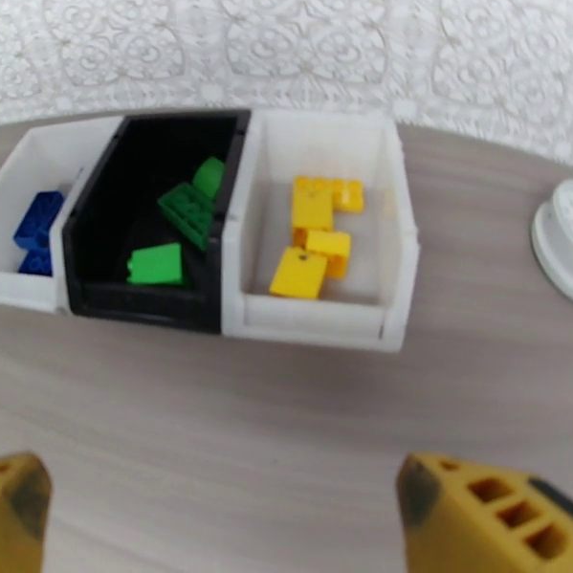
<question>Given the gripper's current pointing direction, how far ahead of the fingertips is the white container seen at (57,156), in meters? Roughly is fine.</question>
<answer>0.35 m</answer>
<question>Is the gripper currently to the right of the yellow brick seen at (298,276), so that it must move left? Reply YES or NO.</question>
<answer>NO</answer>
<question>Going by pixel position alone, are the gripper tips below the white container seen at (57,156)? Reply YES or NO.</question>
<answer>YES</answer>
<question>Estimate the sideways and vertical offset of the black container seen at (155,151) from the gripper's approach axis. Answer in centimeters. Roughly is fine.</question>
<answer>left: 7 cm and up: 3 cm</answer>
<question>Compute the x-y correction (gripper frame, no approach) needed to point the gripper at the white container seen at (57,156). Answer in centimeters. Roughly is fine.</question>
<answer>left: 18 cm and up: 3 cm</answer>
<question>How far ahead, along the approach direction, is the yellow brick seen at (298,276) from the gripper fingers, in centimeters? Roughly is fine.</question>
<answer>19 cm</answer>
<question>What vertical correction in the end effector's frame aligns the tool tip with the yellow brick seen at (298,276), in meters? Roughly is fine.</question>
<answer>down: 0.04 m</answer>
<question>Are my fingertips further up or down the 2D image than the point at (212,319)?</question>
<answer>down</answer>
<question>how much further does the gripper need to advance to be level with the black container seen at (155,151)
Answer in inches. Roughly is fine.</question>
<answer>13 in</answer>
